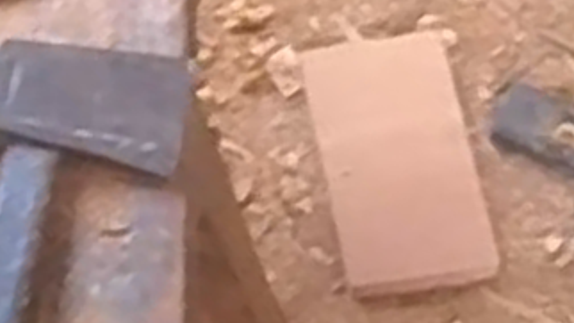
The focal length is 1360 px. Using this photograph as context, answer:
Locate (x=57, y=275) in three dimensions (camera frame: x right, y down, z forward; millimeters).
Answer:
(-123, 61, 732)

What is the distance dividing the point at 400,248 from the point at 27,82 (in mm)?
675

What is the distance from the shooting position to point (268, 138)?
1.403 m

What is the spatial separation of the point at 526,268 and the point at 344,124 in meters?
0.235

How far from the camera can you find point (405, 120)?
4.612 ft

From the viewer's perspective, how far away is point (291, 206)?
1378 millimetres

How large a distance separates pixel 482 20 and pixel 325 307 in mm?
362

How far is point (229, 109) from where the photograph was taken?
141.8 cm

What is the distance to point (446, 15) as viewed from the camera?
1.460m

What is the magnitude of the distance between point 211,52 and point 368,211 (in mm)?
238

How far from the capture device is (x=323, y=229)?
4.502ft

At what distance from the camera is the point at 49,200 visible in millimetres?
743

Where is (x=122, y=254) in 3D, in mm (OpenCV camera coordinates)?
(-89, 50, 734)

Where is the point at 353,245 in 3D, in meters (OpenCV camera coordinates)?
(0.067, 0.084, 1.365)

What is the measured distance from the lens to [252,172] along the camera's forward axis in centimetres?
139.1

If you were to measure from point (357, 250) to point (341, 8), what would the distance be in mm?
272

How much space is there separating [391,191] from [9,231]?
0.714 meters

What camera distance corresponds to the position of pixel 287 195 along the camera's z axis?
1.382 m

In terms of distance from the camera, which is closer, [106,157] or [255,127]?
[106,157]

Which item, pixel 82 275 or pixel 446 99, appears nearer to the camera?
pixel 82 275

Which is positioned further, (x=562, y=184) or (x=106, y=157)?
(x=562, y=184)
